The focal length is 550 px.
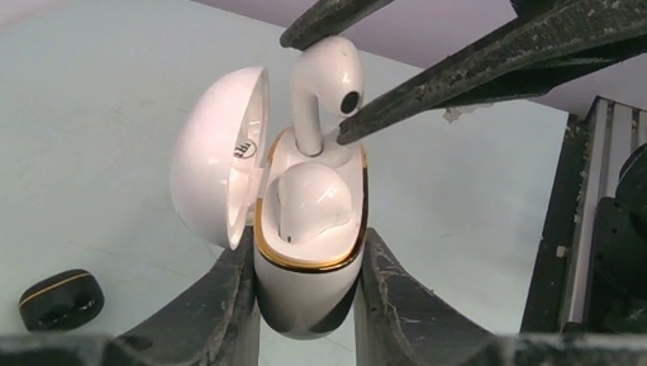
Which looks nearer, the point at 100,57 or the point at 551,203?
the point at 551,203

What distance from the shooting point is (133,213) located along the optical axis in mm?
475

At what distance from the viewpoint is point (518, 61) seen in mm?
109

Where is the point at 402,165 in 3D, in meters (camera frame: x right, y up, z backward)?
(0.080, 0.018, -0.559)

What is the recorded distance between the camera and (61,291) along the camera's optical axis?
38.2cm

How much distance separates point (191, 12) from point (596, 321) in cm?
65.0

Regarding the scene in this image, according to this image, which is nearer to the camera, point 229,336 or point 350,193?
point 229,336

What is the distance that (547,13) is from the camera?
0.347 ft

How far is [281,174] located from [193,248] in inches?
14.00

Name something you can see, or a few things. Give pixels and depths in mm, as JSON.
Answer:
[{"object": "open case", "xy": [304, 305], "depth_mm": 106}, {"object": "lid", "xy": [214, 158], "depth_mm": 98}]

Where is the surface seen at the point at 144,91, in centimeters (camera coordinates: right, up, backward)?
(-20.5, 10.4, -62.0)

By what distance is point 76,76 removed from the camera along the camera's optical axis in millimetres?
632

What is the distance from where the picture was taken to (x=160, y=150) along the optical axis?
0.544 meters

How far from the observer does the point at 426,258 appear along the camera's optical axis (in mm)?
465

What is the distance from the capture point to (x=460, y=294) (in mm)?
440

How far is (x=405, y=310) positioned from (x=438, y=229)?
1.361 feet

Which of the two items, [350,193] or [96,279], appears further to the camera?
[96,279]

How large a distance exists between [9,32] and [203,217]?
2.428 ft
